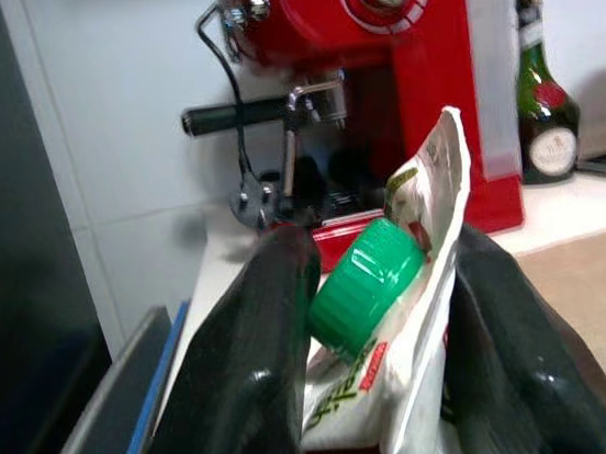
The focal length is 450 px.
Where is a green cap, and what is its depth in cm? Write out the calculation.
Pixel: (382, 261)
Opposite edges: (323, 344), (404, 231)
Apparent size = √((404 − 323)² + (344 − 231)²) = 139 px
Actual size ≈ 2.5 cm
Distance from the camera = focal length × actual size / apparent size = 450 × 2.5 / 139 = 8.1 cm
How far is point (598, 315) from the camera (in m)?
0.245
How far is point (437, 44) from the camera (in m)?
0.371
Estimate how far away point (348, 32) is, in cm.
35.5
